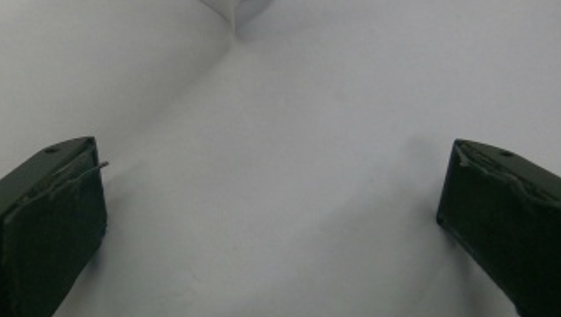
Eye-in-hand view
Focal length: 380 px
The range from the camera to pixel 146,58 is 12 cm.
The segment joining pixel 18,21 and pixel 372,256 has a length of 13 cm.
The segment joining pixel 377,69 and pixel 453,119 has a length of 3 cm.
Of pixel 372,256 and pixel 18,21, the lower depth value goes to pixel 372,256.
Looking through the camera, pixel 453,119 is about 12 cm away.
